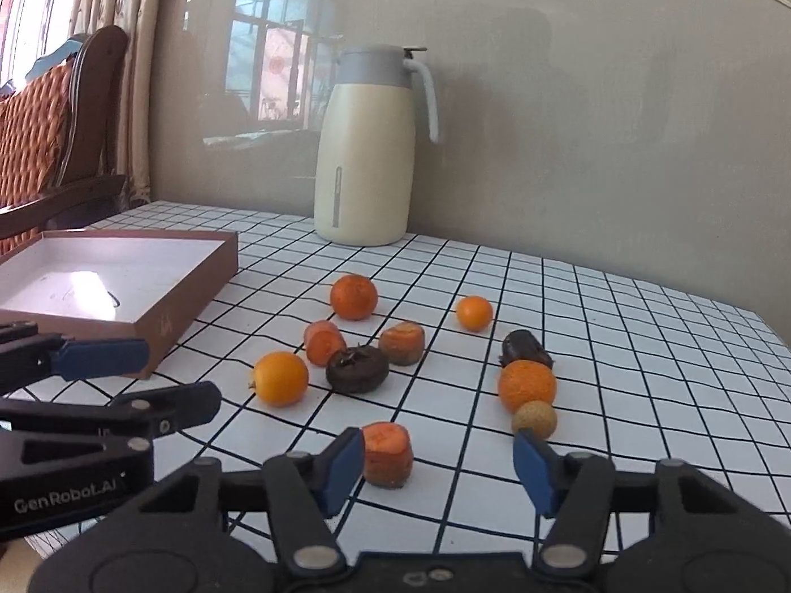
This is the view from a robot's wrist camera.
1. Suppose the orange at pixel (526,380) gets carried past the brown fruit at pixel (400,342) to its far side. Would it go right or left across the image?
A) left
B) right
A)
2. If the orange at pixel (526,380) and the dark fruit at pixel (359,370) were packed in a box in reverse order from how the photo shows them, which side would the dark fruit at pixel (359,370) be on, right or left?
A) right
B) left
A)
